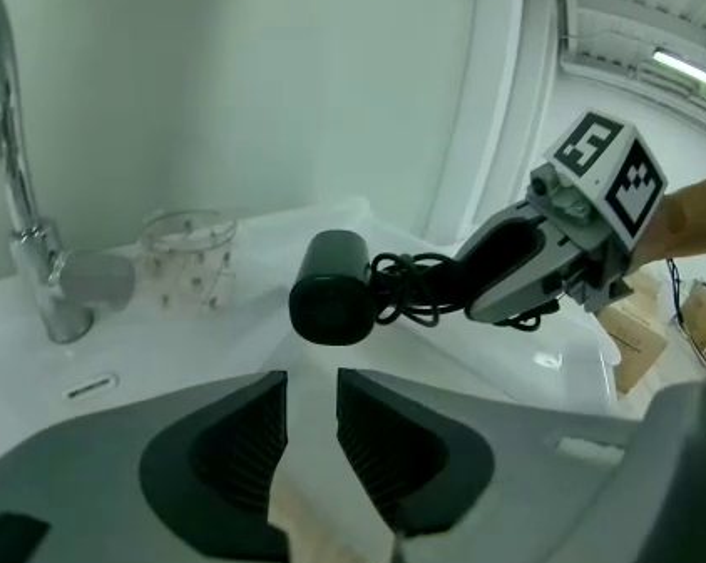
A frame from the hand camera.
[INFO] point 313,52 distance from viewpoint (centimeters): 38.0
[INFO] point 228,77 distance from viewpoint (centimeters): 30.1
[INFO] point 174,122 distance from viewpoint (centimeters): 28.1
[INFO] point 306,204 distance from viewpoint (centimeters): 58.7
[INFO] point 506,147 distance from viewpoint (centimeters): 168.5
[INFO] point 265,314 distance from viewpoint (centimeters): 28.4
